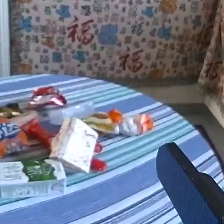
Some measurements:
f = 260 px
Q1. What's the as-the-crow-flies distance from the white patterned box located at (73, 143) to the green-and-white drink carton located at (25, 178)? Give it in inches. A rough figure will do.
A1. 4 in

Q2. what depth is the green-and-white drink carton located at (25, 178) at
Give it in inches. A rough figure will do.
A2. 15 in

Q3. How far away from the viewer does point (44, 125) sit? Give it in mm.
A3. 551 mm

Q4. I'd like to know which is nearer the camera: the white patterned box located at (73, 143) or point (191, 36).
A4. The white patterned box located at (73, 143)

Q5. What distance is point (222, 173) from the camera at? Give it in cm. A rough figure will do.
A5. 50 cm

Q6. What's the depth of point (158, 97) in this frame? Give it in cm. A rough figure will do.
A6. 139 cm

